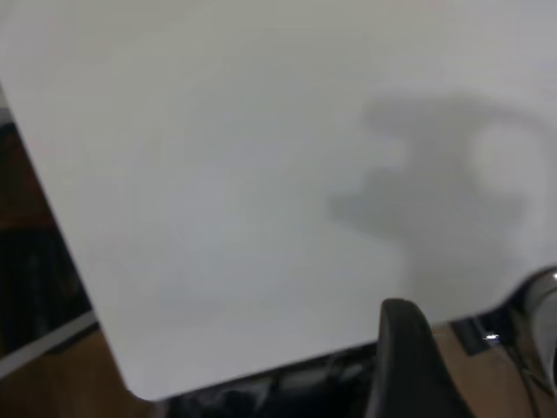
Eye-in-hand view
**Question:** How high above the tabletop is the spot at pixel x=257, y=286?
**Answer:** 0.0 in

